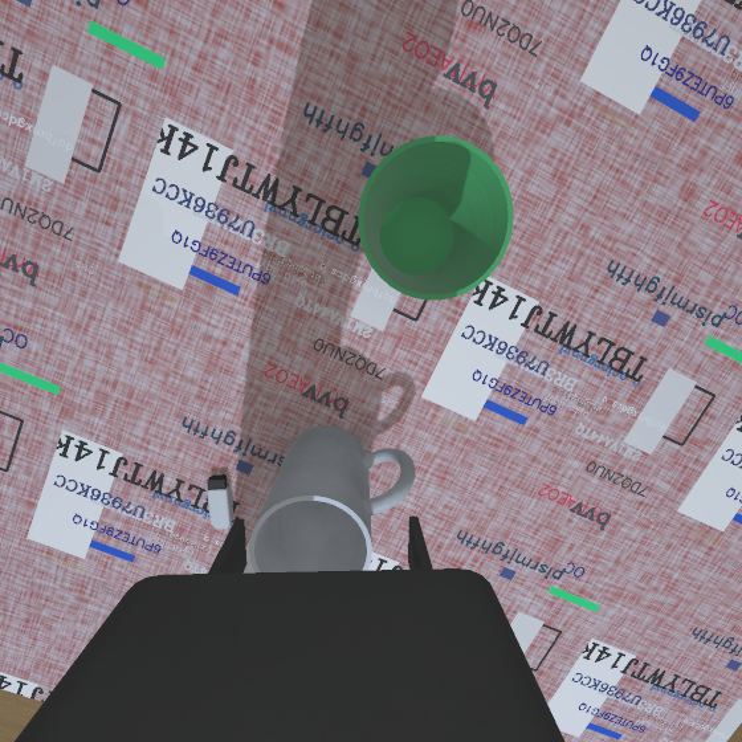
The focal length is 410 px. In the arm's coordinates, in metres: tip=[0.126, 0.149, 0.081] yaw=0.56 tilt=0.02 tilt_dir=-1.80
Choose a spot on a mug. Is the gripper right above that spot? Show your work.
Mug: at (318, 525)
Going straight down, the gripper lands at: (344, 406)
Error right in the picture ≈ -0.020 m
Error up in the picture ≈ -0.084 m
Picture right, in the arm's axes = (cos(yaw), sin(yaw)) = (cos(0.56), sin(0.56)) = (0.847, 0.531)
Picture up, in the arm's axes = (-sin(yaw), cos(yaw)) = (-0.531, 0.847)
Move = error right × picture right + error up × picture up = -0.020 × (0.847, 0.531) + (-0.084) × (-0.531, 0.847) = (0.028, -0.082) m
New position = tip + move = (0.126, 0.149) + (0.028, -0.082) = (0.154, 0.067) m
Length of the move = √(0.028² + (-0.082)²) = 0.087 m
Lined up (within 0.02 m)? 0.087 ≥ 0.02, so no
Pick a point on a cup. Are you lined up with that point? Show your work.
Cup: at (435, 217)
Going straight down, the gripper lands at: (344, 406)
Error right in the picture ≈ 0.068 m
Error up in the picture ≈ 0.148 m
Picture right, in the arm's axes = (cos(yaw), sin(yaw)) = (cos(0.56), sin(0.56)) = (0.847, 0.531)
Picture up, in the arm's axes = (-sin(yaw), cos(yaw)) = (-0.531, 0.847)
Move = error right × picture right + error up × picture up = 0.068 × (0.847, 0.531) + 0.148 × (-0.531, 0.847) = (-0.021, 0.161) m
New position = tip + move = (0.126, 0.149) + (-0.021, 0.161) = (0.105, 0.310) m
Length of the move = √((-0.021)² + 0.161²) = 0.162 m
Lined up (within 0.02 m)? 0.162 ≥ 0.02, so no
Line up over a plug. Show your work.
Plug: at (219, 501)
Going straight down, the gripper lands at: (344, 406)
Error right in the picture ≈ -0.104 m
Error up in the picture ≈ -0.079 m
Picture right, in the arm's axes = (cos(yaw), sin(yaw)) = (cos(0.56), sin(0.56)) = (0.847, 0.531)
Picture up, in the arm's axes = (-sin(yaw), cos(yaw)) = (-0.531, 0.847)
Move = error right × picture right + error up × picture up = -0.104 × (0.847, 0.531) + (-0.079) × (-0.531, 0.847) = (-0.046, -0.122) m
New position = tip + move = (0.126, 0.149) + (-0.046, -0.122) = (0.080, 0.027) m
Length of the move = √((-0.046)² + (-0.122)²) = 0.130 m
Lined up to begin with (within 0.02 m)? 0.130 ≥ 0.02, so no
